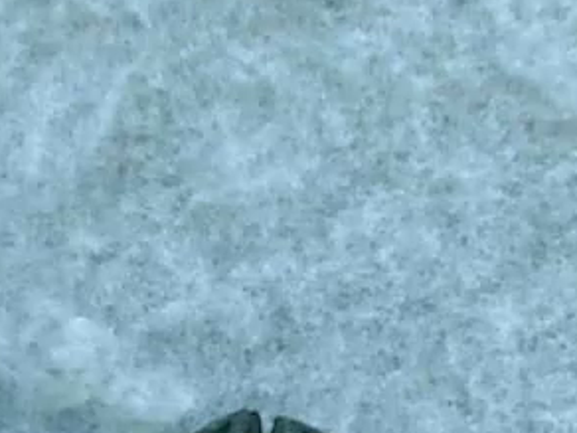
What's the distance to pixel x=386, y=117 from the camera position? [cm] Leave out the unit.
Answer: 14.6
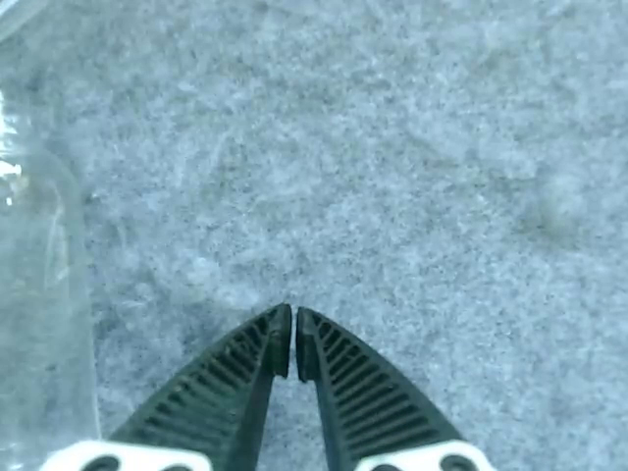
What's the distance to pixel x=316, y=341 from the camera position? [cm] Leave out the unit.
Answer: 10.9
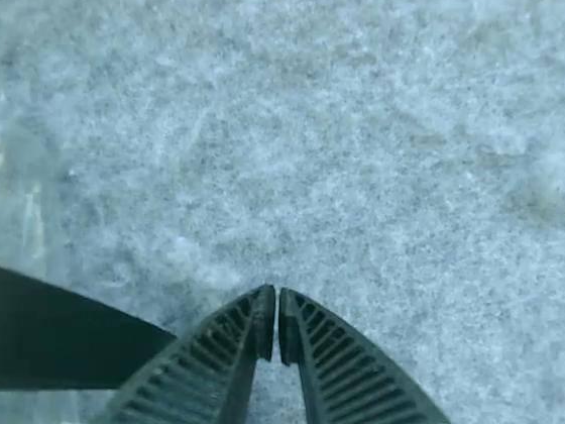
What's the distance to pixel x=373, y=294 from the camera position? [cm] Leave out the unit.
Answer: 13.6
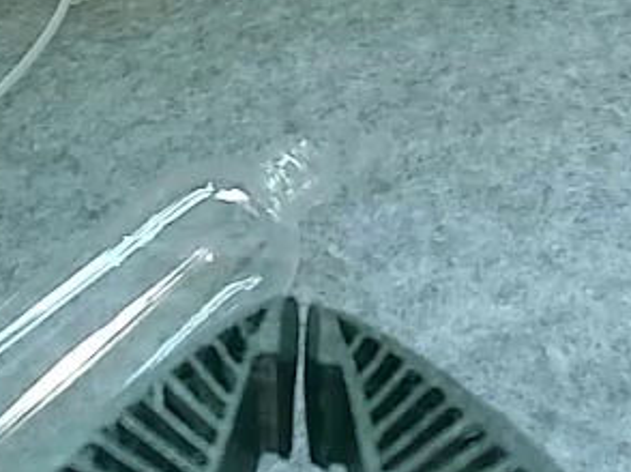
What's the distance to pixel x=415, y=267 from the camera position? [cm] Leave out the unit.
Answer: 24.1
